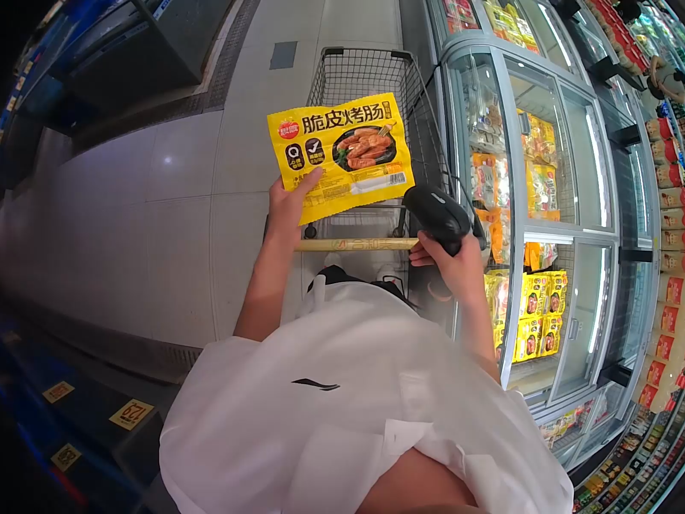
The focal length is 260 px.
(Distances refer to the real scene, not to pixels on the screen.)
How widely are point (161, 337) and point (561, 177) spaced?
2.830 meters

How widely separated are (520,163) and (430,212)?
633 millimetres

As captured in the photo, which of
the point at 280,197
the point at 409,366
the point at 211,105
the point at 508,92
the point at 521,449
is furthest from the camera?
the point at 211,105

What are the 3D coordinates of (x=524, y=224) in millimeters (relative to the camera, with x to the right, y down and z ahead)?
(567, -102, 673)

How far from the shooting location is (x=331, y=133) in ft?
1.198

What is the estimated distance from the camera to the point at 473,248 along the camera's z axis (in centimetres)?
31.3

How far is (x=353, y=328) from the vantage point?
1.164ft

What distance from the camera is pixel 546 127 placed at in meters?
0.981

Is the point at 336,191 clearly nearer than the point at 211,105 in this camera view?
Yes

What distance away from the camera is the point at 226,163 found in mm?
1539

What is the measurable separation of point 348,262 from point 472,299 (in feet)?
4.077

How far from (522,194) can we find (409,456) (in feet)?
2.686

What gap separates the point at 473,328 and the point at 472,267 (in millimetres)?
84

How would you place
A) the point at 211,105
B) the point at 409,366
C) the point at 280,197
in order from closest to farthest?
1. the point at 409,366
2. the point at 280,197
3. the point at 211,105

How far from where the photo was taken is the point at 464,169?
2.742 feet

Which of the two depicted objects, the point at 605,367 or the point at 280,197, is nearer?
the point at 280,197

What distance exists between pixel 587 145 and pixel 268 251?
1395mm

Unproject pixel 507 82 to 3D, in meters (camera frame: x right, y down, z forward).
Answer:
(0.569, -0.631, 0.642)

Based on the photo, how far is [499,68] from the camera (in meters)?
0.641

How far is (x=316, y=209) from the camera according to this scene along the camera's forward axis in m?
0.388

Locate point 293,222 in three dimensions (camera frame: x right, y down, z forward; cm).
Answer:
(-7.2, -5.0, 37.6)

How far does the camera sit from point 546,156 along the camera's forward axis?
994 millimetres

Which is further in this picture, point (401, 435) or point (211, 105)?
point (211, 105)
